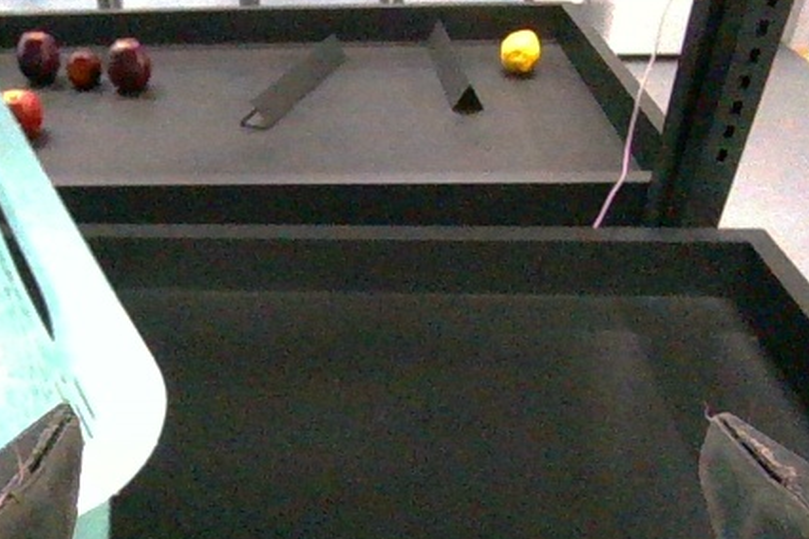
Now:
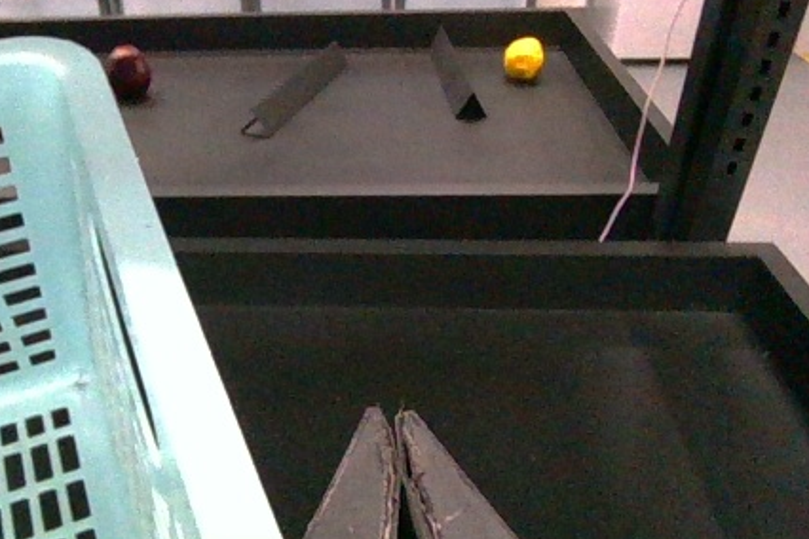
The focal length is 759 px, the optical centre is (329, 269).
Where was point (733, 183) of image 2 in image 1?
[724, 170]
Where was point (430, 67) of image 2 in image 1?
[427, 60]
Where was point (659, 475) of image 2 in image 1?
[649, 451]
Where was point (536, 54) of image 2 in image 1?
[532, 47]
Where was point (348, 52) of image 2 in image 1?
[346, 45]
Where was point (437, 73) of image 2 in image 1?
[435, 66]
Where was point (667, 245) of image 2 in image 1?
[660, 231]
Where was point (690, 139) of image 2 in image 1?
[682, 128]
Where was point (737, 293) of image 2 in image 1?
[728, 277]
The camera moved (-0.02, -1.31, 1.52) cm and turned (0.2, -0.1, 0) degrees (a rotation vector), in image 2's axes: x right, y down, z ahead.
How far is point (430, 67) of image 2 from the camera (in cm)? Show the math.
In image 1: (427, 60)
Lens distortion: small
Corrected for the turn = (427, 60) rotated by (-0.2, 0.1, 0) degrees = (428, 63)
Shift in y = 63 - 67 = -4 px, too small to triangulate
Estimated depth ≈ 140.5 cm
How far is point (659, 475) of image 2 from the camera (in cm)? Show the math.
In image 1: (649, 451)
Lens distortion: small
Corrected for the turn = (649, 451) rotated by (-0.2, 0.1, 0) degrees = (651, 454)
Shift in y = 454 - 475 = -21 px
Pixels from centre = 454 - 269 = 185 px
Depth = (focal length · move down - pixels from centre · move ahead) / shift = (759 · (-1.31) - 185 · 1.52) / (-21) = (-994.29 - 281.2) / (-21) = -1275.49 / (-21) = 60.7 cm
